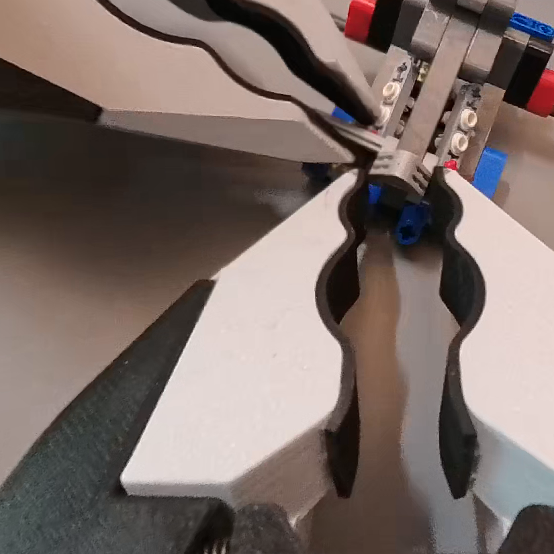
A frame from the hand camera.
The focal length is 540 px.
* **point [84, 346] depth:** 169 mm
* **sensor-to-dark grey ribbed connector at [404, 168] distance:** 135 mm
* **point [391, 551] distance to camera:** 142 mm
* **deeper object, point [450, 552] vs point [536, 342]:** Point [450, 552]
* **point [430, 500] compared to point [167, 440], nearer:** Point [167, 440]
